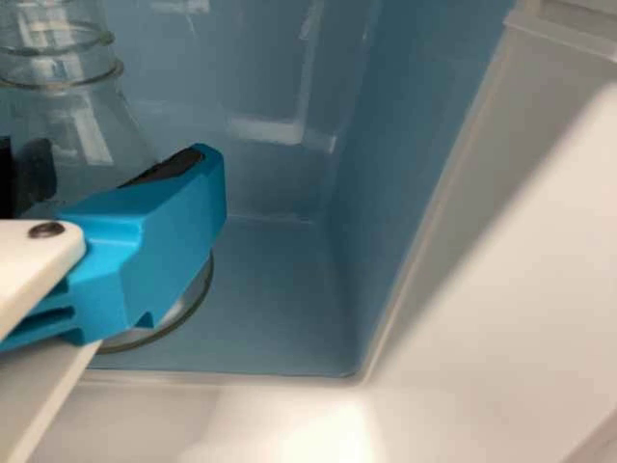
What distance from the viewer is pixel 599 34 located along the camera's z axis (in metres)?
0.098

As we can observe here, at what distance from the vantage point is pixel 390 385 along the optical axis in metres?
0.183

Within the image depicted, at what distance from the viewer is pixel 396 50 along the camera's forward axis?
21.3 cm

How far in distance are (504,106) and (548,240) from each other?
45mm

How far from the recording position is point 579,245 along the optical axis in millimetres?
98

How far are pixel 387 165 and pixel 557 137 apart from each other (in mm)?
106

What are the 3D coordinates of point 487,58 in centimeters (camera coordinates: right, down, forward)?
(5.8, -5.7, 13.9)

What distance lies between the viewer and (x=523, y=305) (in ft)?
0.375

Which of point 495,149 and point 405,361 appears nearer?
point 495,149

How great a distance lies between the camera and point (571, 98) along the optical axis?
0.103 meters

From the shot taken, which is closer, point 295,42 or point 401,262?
point 401,262

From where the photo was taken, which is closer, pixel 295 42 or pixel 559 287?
pixel 559 287

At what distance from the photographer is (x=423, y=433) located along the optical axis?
0.153 meters

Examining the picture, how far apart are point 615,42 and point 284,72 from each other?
183 millimetres

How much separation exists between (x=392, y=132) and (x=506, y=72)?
8.1 cm

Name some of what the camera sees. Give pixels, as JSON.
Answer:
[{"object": "flask", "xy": [67, 96]}, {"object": "chamber floor", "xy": [290, 309]}]

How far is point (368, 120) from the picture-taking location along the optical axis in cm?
24.0

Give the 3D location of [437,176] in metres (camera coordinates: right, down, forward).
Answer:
(0.049, -0.021, 0.161)
